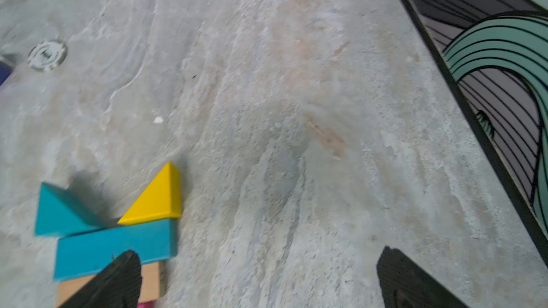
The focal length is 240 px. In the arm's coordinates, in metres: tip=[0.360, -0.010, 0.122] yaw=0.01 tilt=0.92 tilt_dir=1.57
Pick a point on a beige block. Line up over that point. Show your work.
Beige block: pixel (152, 293)
Where the gripper would land: (253, 275)
Error right in the image ≈ -0.075 m
Error up in the image ≈ -0.011 m
Image right, in the arm's axes = (cos(yaw), sin(yaw)) = (cos(0.01), sin(0.01)) = (1.000, 0.010)
Image up, in the arm's axes = (-sin(yaw), cos(yaw)) = (-0.010, 1.000)
Move = error right * image right + error up * image up = -0.075 * (1.000, 0.010) + (-0.011) * (-0.010, 1.000) = (-0.075, -0.012) m
Target = tip + move = (0.360, -0.010) + (-0.075, -0.012) = (0.285, -0.022) m
Length of the move = sqrt((-0.075)^2 + (-0.012)^2) = 0.076 m
Lined up before moving (within 0.02 m)? 0.076 >= 0.02, so no
